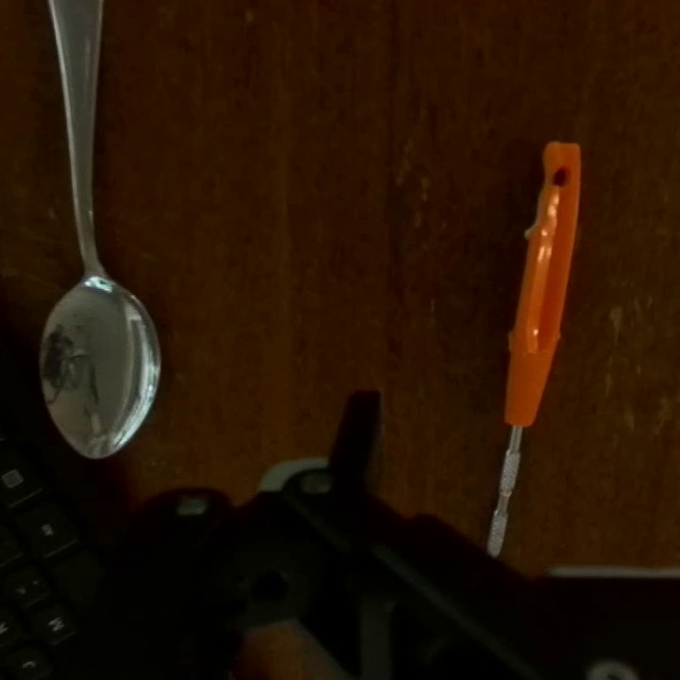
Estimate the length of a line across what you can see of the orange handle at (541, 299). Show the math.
Real span ≈ 10.4 cm
Edges: (520, 425), (567, 144)
Span in pixels = √((567 − 520)² + (425 − 144)²) = 285 px
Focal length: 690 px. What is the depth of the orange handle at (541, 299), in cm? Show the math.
Distance from the camera = focal length × real span / span in pixels = 690 × 10.4 / 285 = 25.2 cm
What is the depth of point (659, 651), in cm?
8.2
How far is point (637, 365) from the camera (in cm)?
26.9
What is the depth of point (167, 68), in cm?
24.4
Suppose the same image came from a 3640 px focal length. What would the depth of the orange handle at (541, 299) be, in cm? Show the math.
Distance from the camera = focal length × real span / span in pixels = 3640 × 10.4 / 285 = 132.8 cm
